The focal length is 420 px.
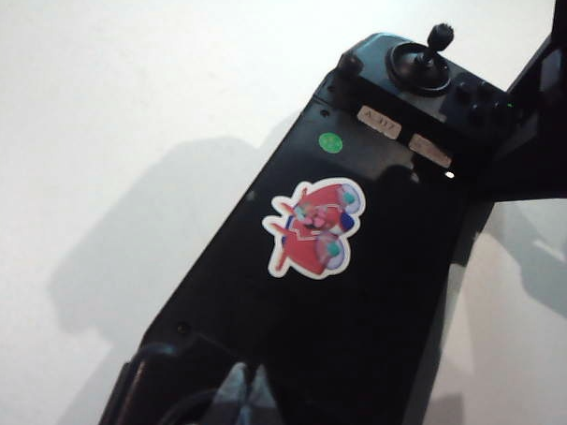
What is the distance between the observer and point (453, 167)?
0.593 ft

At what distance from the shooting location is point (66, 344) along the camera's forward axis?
0.14 meters

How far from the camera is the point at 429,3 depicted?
29.1 cm

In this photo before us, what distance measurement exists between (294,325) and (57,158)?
0.11 metres

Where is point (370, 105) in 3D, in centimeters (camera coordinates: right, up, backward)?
(3.8, 4.7, -18.6)

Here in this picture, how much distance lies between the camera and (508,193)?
169 mm

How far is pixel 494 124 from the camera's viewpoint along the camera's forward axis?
182mm

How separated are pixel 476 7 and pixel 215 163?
0.24 meters

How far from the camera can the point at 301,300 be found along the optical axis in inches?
5.38

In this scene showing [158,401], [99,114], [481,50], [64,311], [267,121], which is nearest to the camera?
[158,401]

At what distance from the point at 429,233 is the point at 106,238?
0.397ft

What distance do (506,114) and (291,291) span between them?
12.7cm

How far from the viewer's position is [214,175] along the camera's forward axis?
18.3 cm

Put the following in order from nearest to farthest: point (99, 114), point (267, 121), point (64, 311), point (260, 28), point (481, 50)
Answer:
point (64, 311), point (99, 114), point (267, 121), point (260, 28), point (481, 50)

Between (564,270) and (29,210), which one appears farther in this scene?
(564,270)

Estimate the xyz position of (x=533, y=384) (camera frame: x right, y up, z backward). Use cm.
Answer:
(10.7, -7.4, -18.1)

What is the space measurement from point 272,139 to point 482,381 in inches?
5.45

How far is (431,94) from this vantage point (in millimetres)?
183

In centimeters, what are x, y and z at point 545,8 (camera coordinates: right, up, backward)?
(20.7, 16.1, -33.3)

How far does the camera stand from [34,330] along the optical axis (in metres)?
0.14

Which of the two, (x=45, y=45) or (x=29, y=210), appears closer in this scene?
(x=29, y=210)

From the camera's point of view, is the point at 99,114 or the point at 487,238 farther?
the point at 487,238

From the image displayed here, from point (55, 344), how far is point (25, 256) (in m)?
0.03
